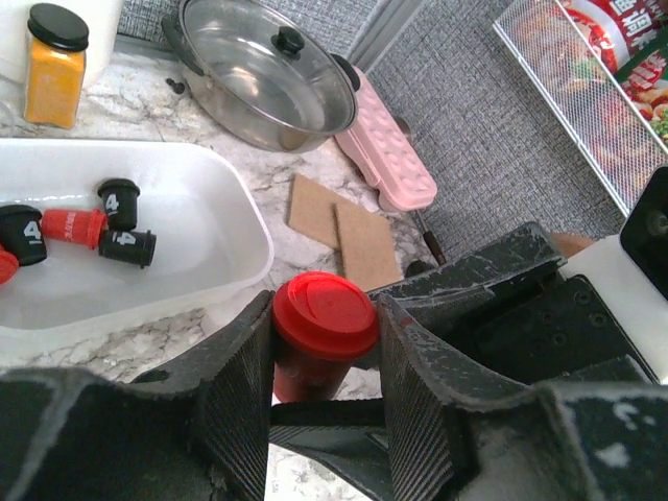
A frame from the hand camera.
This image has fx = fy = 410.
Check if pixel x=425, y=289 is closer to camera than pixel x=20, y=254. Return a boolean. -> true
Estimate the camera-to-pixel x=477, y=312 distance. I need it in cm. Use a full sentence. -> The distance from the camera to pixel x=477, y=312 is 17.8 cm.
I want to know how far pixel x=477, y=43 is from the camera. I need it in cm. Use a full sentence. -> The distance from the camera to pixel x=477, y=43 is 65.1 cm.
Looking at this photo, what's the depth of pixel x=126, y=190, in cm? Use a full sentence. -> Pixel x=126, y=190 lies at roughly 37.9 cm from the camera.
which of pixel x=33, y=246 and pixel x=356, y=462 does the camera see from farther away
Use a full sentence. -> Between pixel x=33, y=246 and pixel x=356, y=462, the more distant from the lens is pixel x=33, y=246.
